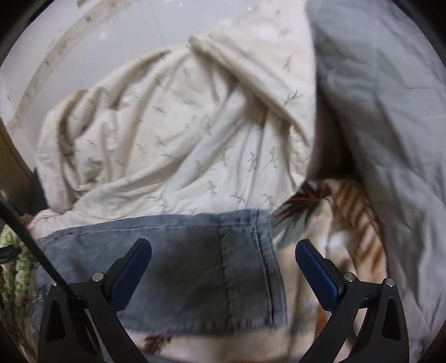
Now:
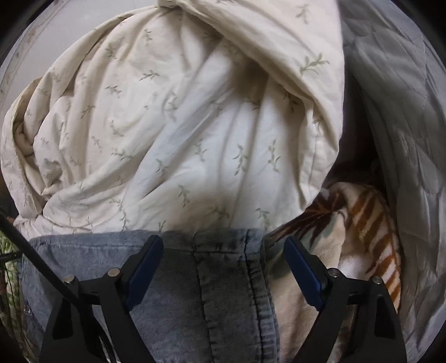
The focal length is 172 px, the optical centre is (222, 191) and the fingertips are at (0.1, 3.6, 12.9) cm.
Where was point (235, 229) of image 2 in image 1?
[249, 208]
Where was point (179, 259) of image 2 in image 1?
[206, 234]
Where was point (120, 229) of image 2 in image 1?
[159, 213]
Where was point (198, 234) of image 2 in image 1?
[222, 213]
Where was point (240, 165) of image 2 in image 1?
[252, 165]
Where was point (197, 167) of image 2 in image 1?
[222, 169]
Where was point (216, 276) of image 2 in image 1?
[235, 247]
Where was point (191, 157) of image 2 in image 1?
[217, 162]
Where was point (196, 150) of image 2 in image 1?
[221, 157]
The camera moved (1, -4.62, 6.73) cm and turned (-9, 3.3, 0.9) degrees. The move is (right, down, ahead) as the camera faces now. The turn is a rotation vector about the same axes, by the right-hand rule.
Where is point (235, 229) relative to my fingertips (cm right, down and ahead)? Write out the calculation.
In image 1: (249, 208)
Lens distortion: small
Without the rotation = (249, 208) rotated by (9, -3.3, -0.9) degrees = (239, 181)
Parallax in y = 181 - 229 = -48 px
Pixels from centre = 181 - 191 = -10 px
Depth = (focal length * move down - pixels from centre * move ahead) / parallax = (172 * (-4.62) - (-10) * 6.73) / (-48) = (-794.64 - (-67.3)) / (-48) = -727.34 / (-48) = 15.2 cm
Right of the camera = (x - centre x) * depth / focal length = (235 - 222) * 15.2 / 172 = 1.1 cm
Down from the camera = (y - centre y) * depth / focal length = (229 - 191) * 15.2 / 172 = 3.4 cm
From the fingertips = (right, down, depth) - fingertips = (1.1, 3.4, 15.2) - (0.1, 3.6, 12.9) = (1.0, -0.2, 2.3) cm
Between the fingers? no
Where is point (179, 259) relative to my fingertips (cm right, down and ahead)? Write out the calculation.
In image 1: (206, 234)
Lens distortion: too large to triangulate
Depth by eye ~ 16.2 cm
Right of the camera ~ -4.4 cm
Down from the camera ~ 6.9 cm
From the fingertips = (right, down, depth) - fingertips = (-4.4, 6.9, 16.2) - (0.1, 3.6, 12.9) = (-4.5, 3.3, 3.3) cm
Between the fingers? no
